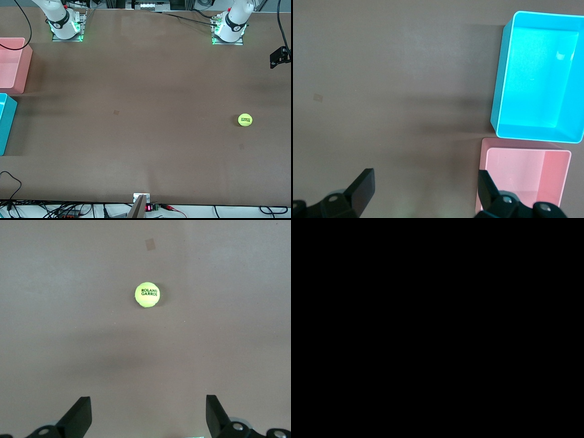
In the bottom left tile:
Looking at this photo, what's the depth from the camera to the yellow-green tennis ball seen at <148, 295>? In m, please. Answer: Depth: 0.51 m.
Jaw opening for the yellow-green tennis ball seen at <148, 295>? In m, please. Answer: roughly 0.07 m
